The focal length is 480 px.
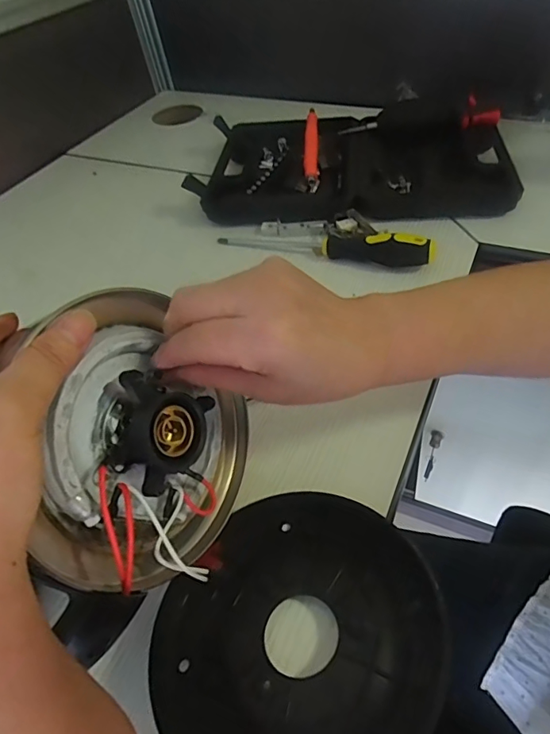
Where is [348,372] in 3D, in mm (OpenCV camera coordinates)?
(39, 3, 246)

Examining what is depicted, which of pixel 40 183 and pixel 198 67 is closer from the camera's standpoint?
pixel 40 183

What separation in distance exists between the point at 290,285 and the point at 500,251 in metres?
0.32

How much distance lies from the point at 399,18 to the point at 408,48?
4.5 cm

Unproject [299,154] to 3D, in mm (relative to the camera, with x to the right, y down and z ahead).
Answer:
(32, -258, 575)

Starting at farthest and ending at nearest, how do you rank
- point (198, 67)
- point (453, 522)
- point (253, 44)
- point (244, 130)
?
1. point (453, 522)
2. point (198, 67)
3. point (253, 44)
4. point (244, 130)

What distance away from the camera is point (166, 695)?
0.819ft

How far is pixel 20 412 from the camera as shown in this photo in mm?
180

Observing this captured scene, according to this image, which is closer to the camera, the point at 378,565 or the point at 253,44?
the point at 378,565

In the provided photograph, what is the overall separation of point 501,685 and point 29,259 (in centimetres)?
62.4

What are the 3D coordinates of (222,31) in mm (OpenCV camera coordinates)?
(-79, -530, 755)

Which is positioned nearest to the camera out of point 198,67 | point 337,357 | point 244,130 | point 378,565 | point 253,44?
point 337,357

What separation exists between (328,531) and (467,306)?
160mm

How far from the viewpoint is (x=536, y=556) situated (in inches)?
19.16

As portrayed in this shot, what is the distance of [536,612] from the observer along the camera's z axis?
1.395 feet

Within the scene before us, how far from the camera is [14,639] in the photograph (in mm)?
158

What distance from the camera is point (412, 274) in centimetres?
44.0

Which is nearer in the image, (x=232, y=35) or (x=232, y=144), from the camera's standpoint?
(x=232, y=144)

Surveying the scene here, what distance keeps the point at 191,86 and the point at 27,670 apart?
93.4 centimetres

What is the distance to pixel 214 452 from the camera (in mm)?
286

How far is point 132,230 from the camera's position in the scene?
55.7 centimetres

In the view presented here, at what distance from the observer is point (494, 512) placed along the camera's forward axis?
35.23 inches

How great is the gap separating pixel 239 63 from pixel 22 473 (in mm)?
826
